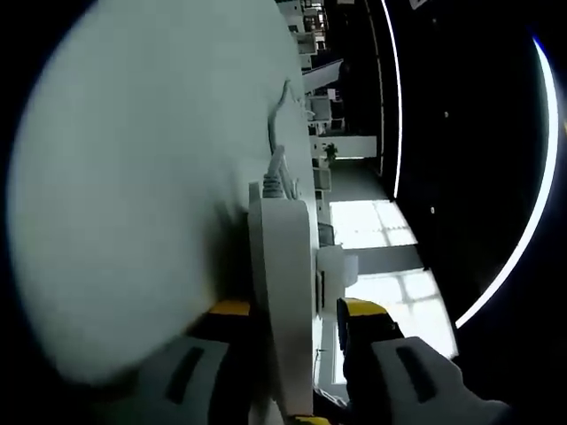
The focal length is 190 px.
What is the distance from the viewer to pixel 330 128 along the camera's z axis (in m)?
5.537

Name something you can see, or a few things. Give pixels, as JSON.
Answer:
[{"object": "white table", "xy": [133, 195]}]

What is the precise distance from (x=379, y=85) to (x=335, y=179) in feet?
10.654

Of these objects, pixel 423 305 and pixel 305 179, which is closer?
pixel 305 179

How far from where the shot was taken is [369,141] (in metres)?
4.976

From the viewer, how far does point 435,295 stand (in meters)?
2.196

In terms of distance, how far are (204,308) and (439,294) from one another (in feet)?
11.353

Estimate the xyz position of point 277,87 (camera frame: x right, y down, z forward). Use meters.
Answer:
(-0.028, -0.195, 0.240)

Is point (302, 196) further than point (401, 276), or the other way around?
point (401, 276)

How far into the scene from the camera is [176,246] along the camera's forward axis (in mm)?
64

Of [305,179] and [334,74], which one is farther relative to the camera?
[334,74]

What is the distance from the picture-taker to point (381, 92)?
12.526 feet

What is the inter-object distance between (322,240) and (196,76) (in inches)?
112.20

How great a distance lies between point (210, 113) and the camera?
0.281 feet

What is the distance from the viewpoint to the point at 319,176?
10.287 ft

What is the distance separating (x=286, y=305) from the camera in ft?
0.292

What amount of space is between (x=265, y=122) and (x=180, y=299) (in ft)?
0.601

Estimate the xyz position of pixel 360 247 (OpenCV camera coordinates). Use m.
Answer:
(1.223, 0.647, 3.364)
